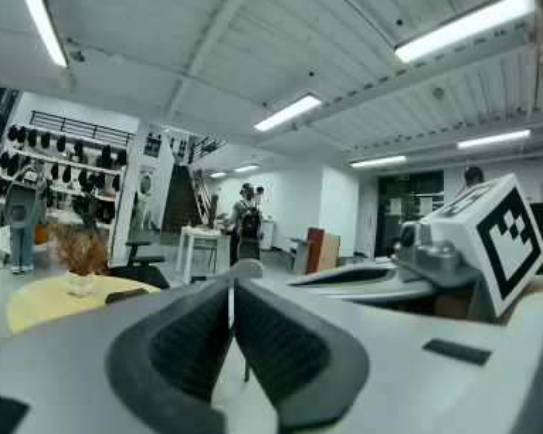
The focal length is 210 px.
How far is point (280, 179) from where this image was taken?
527.6 cm

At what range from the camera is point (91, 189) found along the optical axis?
94.80 inches

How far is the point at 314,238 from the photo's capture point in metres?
4.589

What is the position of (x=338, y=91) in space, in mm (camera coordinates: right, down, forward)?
(970, -1656, 2596)

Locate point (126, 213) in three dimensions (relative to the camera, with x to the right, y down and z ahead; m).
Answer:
(-2.410, 0.018, 3.102)

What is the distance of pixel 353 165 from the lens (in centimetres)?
449.4

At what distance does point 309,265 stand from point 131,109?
4.670 metres

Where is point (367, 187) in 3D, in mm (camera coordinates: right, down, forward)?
(2526, -692, 5482)

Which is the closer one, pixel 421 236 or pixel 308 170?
pixel 421 236

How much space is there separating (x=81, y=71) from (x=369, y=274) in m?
4.079

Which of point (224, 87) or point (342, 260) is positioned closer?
point (224, 87)

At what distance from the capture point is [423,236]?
0.532 ft

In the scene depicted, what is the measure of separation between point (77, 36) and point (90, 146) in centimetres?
162.0

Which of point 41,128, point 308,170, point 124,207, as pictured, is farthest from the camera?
point 308,170

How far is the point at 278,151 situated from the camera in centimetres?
487.7

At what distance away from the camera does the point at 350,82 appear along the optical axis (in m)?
2.366

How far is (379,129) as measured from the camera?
3.587 metres

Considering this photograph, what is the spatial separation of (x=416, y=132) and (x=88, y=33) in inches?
206.96

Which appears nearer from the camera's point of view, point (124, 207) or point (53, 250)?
point (53, 250)

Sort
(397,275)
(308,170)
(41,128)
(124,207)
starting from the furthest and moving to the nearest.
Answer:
(308,170), (124,207), (41,128), (397,275)

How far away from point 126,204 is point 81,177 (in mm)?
909

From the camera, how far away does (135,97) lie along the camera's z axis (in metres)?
2.874

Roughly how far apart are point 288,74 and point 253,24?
867 millimetres
